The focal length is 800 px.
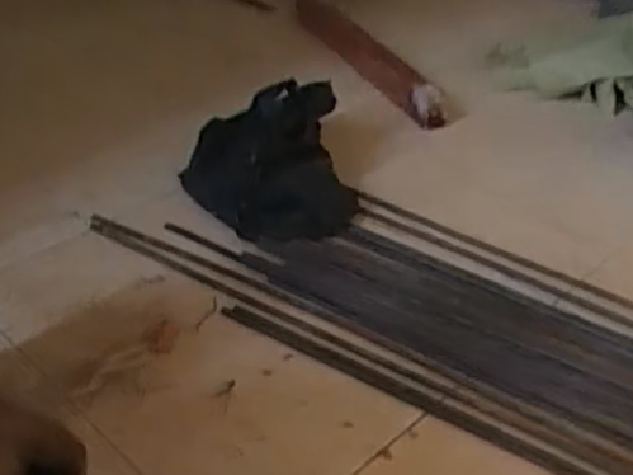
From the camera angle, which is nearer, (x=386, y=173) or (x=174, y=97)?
(x=386, y=173)

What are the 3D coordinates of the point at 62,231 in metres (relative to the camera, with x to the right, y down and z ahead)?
(-0.333, -0.007, 1.047)

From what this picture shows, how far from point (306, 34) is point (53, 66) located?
0.51 m

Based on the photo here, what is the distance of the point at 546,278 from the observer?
0.99 meters

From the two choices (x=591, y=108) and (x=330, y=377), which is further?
(x=591, y=108)

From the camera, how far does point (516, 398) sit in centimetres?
83.1

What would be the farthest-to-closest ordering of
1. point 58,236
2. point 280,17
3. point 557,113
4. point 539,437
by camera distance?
1. point 280,17
2. point 557,113
3. point 58,236
4. point 539,437

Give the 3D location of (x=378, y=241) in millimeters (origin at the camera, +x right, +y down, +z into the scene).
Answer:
(81, 6, 1042)

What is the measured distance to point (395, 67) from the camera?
137.2 centimetres

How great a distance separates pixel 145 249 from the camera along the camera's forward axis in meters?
1.02

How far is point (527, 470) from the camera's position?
2.506 ft

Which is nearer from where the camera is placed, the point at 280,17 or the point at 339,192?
the point at 339,192

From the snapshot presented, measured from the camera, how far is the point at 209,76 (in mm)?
1590

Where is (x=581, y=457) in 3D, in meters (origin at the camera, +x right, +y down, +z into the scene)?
(0.261, 0.216, 0.776)

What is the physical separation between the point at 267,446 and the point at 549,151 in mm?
768

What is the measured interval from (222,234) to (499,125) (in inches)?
23.46

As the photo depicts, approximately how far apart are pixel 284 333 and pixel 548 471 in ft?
1.04

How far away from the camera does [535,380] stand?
2.778 ft

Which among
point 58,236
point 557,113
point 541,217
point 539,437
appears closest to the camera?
point 539,437

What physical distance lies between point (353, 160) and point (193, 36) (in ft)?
1.89

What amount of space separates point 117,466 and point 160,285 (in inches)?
10.67

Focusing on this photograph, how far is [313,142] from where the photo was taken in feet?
3.59

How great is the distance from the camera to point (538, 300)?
953 millimetres
